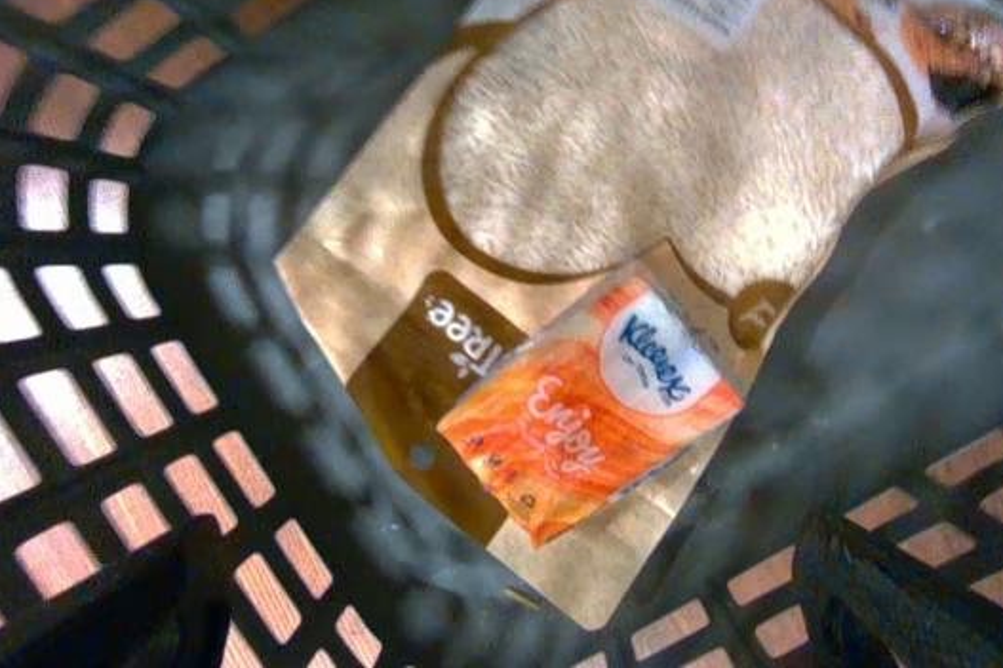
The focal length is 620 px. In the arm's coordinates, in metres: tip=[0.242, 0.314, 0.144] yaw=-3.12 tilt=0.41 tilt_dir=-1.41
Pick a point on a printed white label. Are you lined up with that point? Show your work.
Printed white label: pixel (655, 366)
Where the gripper would land: (527, 432)
Error right in the image ≈ 0.034 m
Error up in the image ≈ 0.019 m
Image right, in the arm's axes = (cos(yaw), sin(yaw)) = (cos(-3.12), sin(-3.12)) = (-1.000, -0.022)
Image up, in the arm's axes = (-sin(yaw), cos(yaw)) = (0.022, -1.000)
Move = error right × image right + error up × image up = 0.034 × (-1.000, -0.022) + 0.019 × (0.022, -1.000) = (-0.034, -0.020) m
New position = tip + move = (0.242, 0.314) + (-0.034, -0.020) = (0.208, 0.294) m
Length of the move = √((-0.034)² + (-0.020)²) = 0.039 m
Lined up (within 0.02 m)? 0.039 ≥ 0.02, so no
